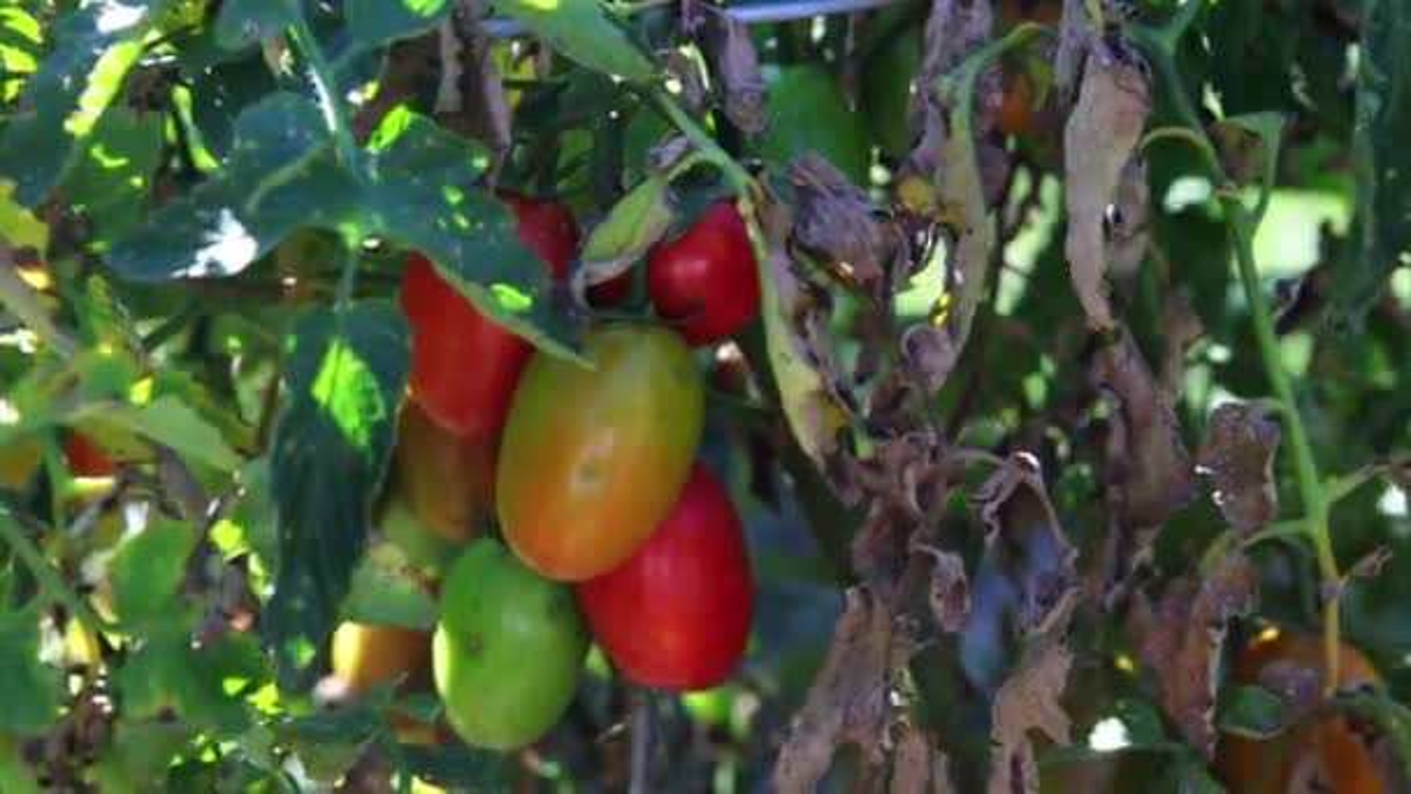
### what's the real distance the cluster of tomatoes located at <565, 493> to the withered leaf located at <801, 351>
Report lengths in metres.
0.080 m.

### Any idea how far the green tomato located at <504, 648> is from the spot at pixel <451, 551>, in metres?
0.061 m.

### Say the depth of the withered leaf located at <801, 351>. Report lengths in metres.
1.130 m.

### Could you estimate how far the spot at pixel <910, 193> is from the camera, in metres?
1.169 m.

